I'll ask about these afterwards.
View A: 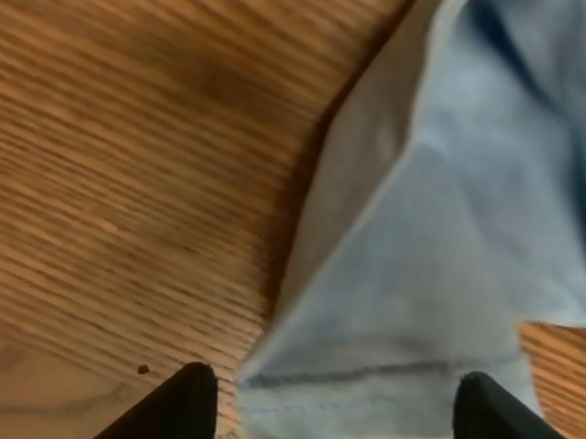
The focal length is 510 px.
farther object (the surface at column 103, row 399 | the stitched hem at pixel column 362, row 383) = surface at column 103, row 399
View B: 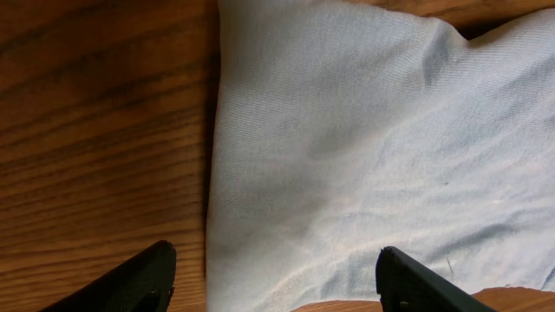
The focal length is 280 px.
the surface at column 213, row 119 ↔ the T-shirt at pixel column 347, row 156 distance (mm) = 63
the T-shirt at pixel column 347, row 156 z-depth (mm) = 129
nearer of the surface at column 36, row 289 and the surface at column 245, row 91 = surface at column 245, row 91
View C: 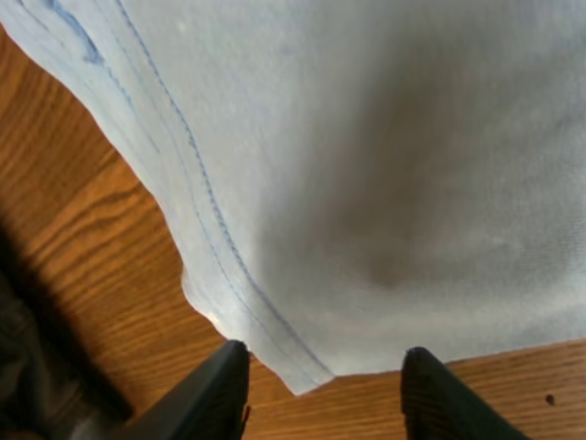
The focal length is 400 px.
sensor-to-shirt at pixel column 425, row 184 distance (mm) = 100
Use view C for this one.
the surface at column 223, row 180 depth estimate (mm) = 125
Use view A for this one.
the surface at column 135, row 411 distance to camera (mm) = 75
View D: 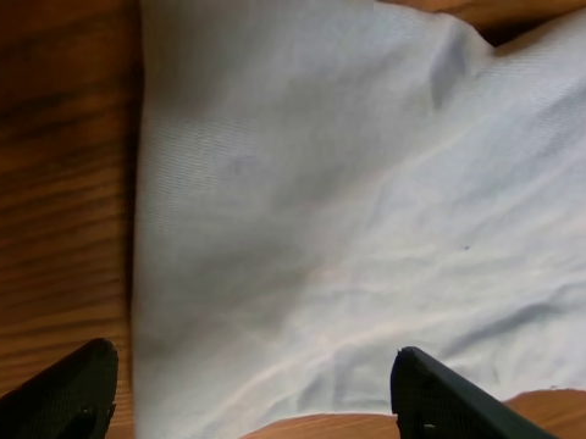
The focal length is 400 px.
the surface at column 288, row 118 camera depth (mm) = 118
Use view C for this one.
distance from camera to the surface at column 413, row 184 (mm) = 101
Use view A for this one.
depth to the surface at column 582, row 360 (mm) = 139
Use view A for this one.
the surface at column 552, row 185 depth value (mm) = 112
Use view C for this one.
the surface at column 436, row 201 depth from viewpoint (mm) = 101
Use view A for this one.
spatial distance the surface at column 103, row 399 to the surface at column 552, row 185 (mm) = 129
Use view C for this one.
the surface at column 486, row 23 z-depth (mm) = 79
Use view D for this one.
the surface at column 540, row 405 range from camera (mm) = 275
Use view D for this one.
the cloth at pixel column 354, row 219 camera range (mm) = 137
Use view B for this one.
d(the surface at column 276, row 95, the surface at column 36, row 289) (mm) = 174
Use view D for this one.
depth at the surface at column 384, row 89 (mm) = 119
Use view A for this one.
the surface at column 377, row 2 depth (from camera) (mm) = 123
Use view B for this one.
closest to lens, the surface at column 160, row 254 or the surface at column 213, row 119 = surface at column 160, row 254
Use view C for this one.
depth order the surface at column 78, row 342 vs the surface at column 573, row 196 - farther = surface at column 78, row 342
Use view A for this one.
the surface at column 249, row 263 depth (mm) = 137
